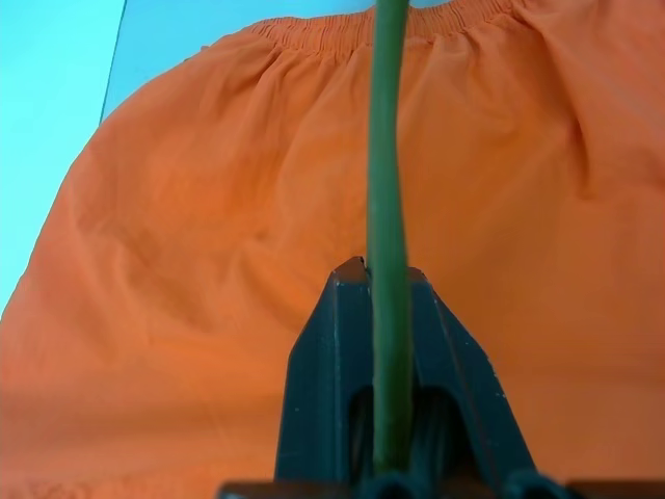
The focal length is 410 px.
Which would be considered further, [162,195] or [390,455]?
[162,195]

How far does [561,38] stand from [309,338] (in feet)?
0.624

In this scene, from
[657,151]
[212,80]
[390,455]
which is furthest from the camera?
[212,80]

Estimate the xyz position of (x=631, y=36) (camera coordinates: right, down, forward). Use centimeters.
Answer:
(13.3, -9.4, 17.9)

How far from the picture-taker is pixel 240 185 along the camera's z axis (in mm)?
190

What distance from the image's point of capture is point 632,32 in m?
0.179

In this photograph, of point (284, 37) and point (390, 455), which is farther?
point (284, 37)

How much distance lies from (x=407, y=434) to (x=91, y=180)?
189 millimetres

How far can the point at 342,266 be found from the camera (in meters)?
0.076

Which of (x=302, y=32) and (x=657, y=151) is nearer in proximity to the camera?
(x=657, y=151)

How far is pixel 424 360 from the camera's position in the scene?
0.205 ft

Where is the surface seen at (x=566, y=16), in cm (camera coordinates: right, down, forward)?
(10.9, -10.7, 18.6)

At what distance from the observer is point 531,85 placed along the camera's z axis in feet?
0.607

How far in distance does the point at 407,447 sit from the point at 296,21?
0.225 m

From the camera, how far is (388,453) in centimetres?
6.1

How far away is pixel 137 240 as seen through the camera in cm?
18.4

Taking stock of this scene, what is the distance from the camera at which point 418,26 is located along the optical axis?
206mm

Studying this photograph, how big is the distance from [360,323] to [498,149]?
14.1cm

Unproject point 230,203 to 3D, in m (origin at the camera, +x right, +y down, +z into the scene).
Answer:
(-0.046, -0.021, 0.189)

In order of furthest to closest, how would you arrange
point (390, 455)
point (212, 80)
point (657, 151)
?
point (212, 80) > point (657, 151) > point (390, 455)

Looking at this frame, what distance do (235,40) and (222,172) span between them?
83 mm

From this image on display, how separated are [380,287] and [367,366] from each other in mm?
15

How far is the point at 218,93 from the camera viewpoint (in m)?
0.209
